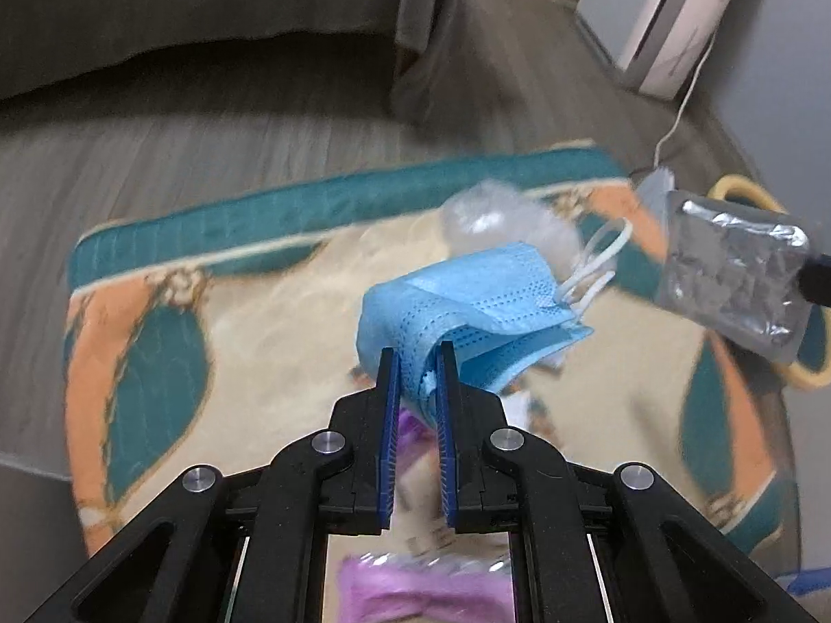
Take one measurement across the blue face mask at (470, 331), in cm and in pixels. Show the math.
Actual span ≈ 4.5 cm
Edges: (437, 264), (499, 390)
Span in pixels = √((499 - 437)² + (390 - 264)²) = 140 px
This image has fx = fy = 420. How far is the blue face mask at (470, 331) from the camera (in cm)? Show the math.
Distance from the camera = focal length · actual span / span in pixels = 420 · 4.5 / 140 = 13.5 cm
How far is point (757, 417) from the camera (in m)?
0.262
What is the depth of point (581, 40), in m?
1.111
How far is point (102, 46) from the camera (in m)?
0.569
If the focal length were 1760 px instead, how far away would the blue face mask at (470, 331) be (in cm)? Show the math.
Distance from the camera = focal length · actual span / span in pixels = 1760 · 4.5 / 140 = 56.6 cm
